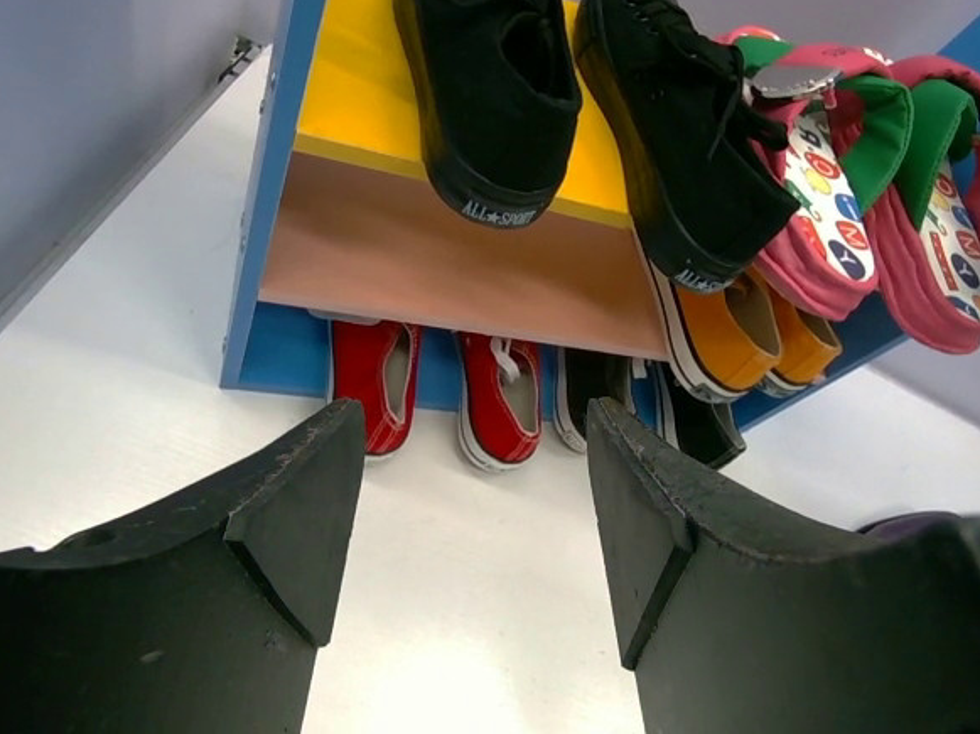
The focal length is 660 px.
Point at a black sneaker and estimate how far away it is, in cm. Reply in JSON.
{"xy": [479, 7], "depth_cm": 29.5}
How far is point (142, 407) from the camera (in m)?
0.47
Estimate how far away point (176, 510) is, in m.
0.08
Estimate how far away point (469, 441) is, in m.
0.54
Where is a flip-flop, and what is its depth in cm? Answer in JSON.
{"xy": [931, 235], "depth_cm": 42.3}
